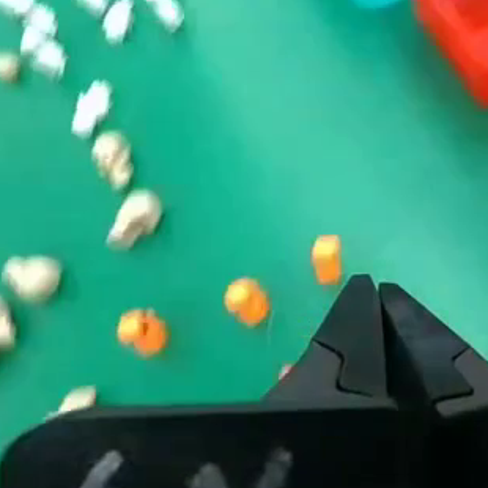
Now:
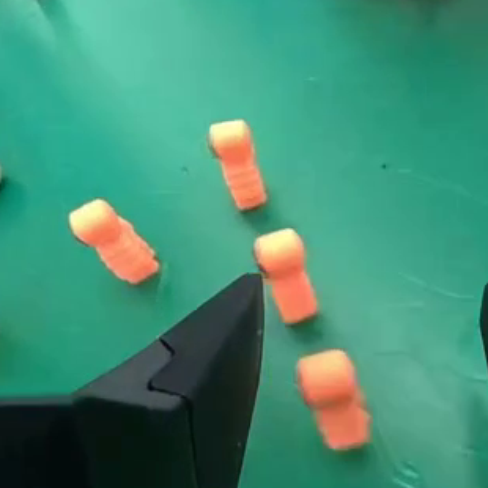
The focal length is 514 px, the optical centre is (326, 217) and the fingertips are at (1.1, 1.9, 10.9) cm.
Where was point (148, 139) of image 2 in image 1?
[263, 201]
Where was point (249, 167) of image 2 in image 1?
[335, 265]
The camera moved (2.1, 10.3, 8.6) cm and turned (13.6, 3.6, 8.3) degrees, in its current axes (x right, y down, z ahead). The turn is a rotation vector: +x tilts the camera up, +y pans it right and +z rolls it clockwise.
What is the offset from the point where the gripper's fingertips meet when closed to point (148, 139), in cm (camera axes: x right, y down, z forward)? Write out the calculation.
In image 1: (263, 201)
Lens distortion: small
Corrected for the turn = (263, 201) rotated by (-13.6, -3.6, -8.3) degrees = (235, 337)
Shift in y = 337 - 139 = 198 px
Pixels from centre = 337 - 217 = 120 px
Depth = (focal length * move down - pixels from centre * move ahead) / shift = (514 * 10.3 - 120 * 8.6) / 198 = (5294.2 - 1032) / 198 = 4262.2 / 198 = 21.5 cm
Right of the camera = (x - centre x) * depth / focal length = (148 - 326) * 21.5 / 514 = -7.4 cm
Down from the camera = (y - centre y) * depth / focal length = (139 - 217) * 21.5 / 514 = -3.3 cm
Offset = (right, down, depth) - fingertips = (-7.4, -3.3, 21.5) - (1.1, 1.9, 10.9) = (-8.5, -5.2, 10.6) cm
Is that point where the fingertips would close? no
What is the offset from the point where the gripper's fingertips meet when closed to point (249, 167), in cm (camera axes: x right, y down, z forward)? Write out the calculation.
In image 1: (335, 265)
Lens distortion: small
Corrected for the turn = (335, 265) rotated by (-13.6, -3.6, -8.3) degrees = (319, 393)
Shift in y = 393 - 167 = 226 px
Pixels from centre = 393 - 217 = 176 px
Depth = (focal length * move down - pixels from centre * move ahead) / shift = (514 * 10.3 - 176 * 8.6) / 226 = (5294.2 - 1513.6) / 226 = 3780.6 / 226 = 16.7 cm
Right of the camera = (x - centre x) * depth / focal length = (249 - 326) * 16.7 / 514 = -2.5 cm
Down from the camera = (y - centre y) * depth / focal length = (167 - 217) * 16.7 / 514 = -1.6 cm
Offset = (right, down, depth) - fingertips = (-2.5, -1.6, 16.7) - (1.1, 1.9, 10.9) = (-3.6, -3.5, 5.8) cm
Is that point where the fingertips would close? no
